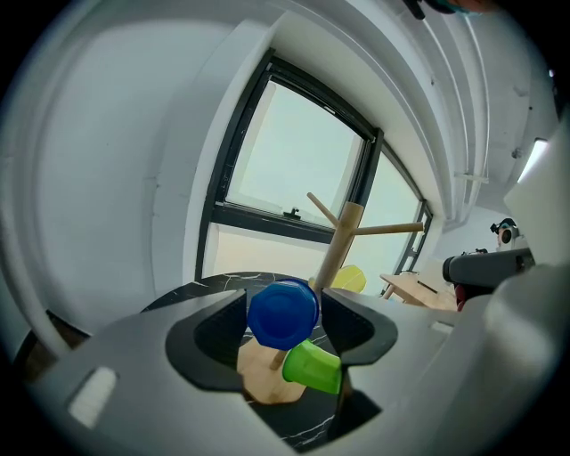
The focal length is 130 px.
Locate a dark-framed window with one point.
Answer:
[293,177]

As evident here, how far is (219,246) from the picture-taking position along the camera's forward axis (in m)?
0.70

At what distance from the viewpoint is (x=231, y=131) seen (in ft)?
1.56

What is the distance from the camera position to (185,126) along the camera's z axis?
228mm

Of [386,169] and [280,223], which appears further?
[386,169]

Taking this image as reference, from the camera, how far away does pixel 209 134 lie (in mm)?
273

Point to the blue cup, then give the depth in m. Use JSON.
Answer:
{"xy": [283, 314], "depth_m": 0.093}

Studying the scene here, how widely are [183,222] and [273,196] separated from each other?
20.89 inches

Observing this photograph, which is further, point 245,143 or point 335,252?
point 245,143

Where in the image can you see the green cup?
(314, 365)

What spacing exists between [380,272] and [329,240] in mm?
1310

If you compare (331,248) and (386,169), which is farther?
(386,169)

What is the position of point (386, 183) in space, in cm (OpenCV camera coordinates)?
(96.6, -38.5, 106.5)

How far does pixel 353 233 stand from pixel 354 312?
0.292ft

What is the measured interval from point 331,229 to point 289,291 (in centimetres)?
89.1

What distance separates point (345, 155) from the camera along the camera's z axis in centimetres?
84.3

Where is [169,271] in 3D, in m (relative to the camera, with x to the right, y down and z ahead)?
(-0.330, 0.135, 0.303)

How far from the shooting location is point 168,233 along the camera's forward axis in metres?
0.28

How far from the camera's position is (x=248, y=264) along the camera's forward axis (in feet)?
2.61

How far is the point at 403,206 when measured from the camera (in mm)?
1342
